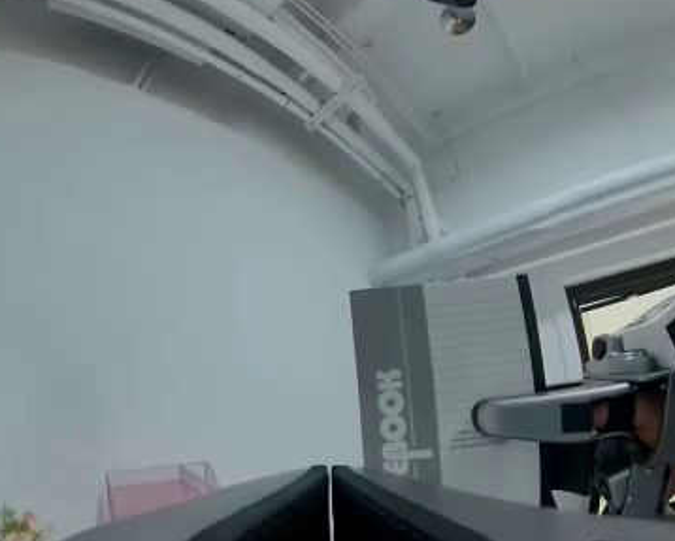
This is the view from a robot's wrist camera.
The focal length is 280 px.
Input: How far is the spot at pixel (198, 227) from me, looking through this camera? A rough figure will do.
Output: About 42 inches from the camera.
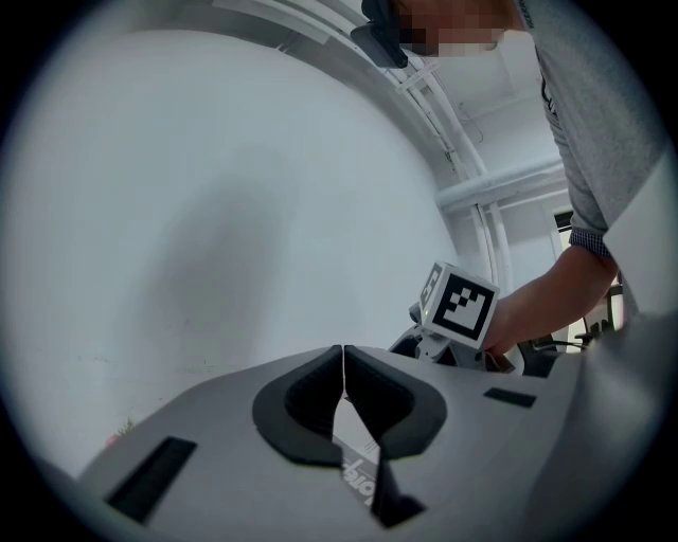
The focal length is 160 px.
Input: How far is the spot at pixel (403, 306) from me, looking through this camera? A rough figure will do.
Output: About 26 inches from the camera.
